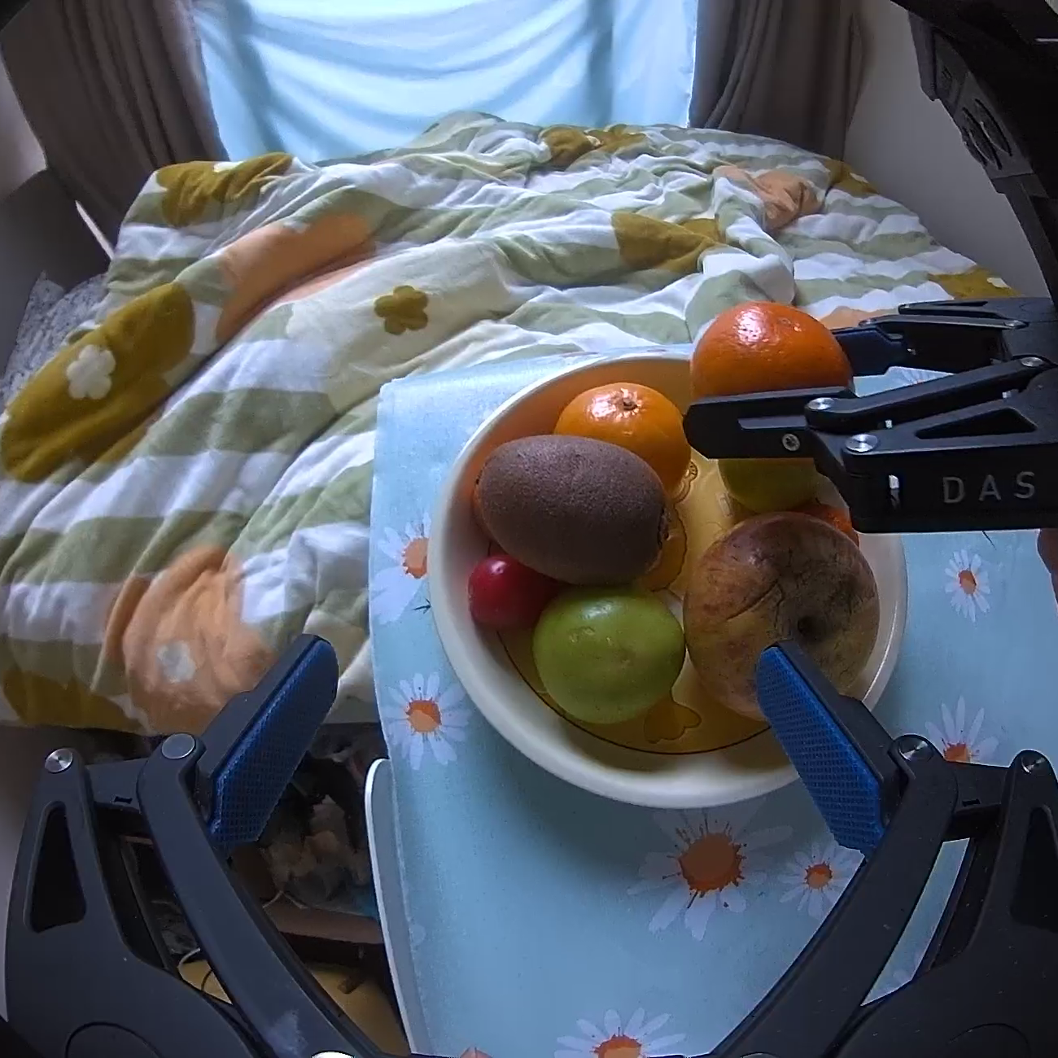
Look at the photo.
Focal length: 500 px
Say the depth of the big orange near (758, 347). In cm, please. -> 14.4 centimetres
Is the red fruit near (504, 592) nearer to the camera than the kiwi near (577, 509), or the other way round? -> the kiwi
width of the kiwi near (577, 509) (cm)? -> 6.4 centimetres
